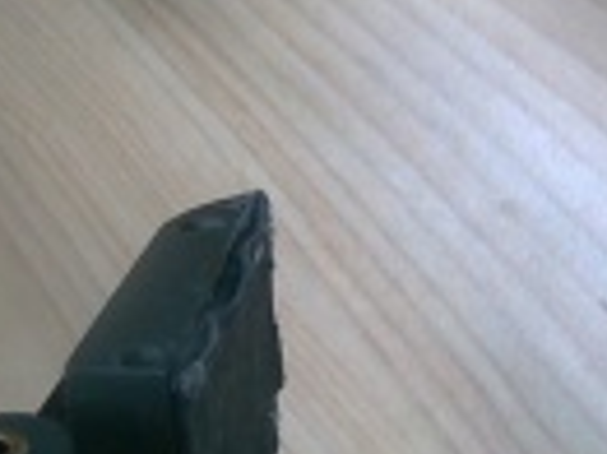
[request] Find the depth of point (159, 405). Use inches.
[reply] 2.9 in
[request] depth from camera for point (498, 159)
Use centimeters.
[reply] 17.4 cm
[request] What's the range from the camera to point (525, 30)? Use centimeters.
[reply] 18.4 cm
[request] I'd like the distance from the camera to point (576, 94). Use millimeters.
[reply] 175 mm
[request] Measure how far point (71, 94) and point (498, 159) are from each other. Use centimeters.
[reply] 8.8 cm
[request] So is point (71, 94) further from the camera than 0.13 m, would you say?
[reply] yep
